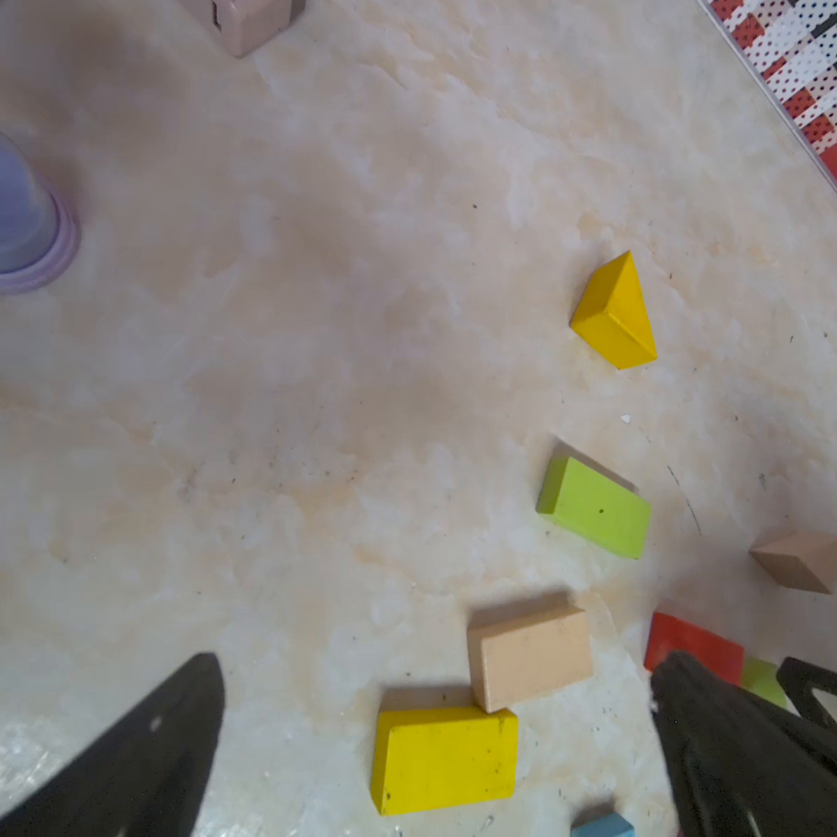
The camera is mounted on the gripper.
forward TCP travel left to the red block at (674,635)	0.11m
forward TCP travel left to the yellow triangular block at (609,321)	0.18m
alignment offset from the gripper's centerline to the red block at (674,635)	0.13m to the right / 0.13m down
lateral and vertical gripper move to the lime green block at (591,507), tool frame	0.08m to the right / 0.06m down
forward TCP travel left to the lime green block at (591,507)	0.13m
